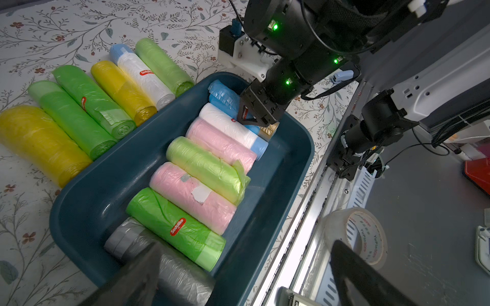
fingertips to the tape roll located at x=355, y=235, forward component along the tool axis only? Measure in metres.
0.178m.
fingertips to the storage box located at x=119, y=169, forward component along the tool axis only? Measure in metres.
0.154m.
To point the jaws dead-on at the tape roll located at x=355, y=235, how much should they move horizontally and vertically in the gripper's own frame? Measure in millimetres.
To center the tape roll located at x=355, y=235 on the tool axis, the gripper moves 226mm to the right and 213mm down.
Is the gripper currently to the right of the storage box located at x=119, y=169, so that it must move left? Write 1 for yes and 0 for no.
1
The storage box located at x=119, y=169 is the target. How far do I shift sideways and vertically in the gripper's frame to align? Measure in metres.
The gripper should go 0.185m to the left and 0.049m down.
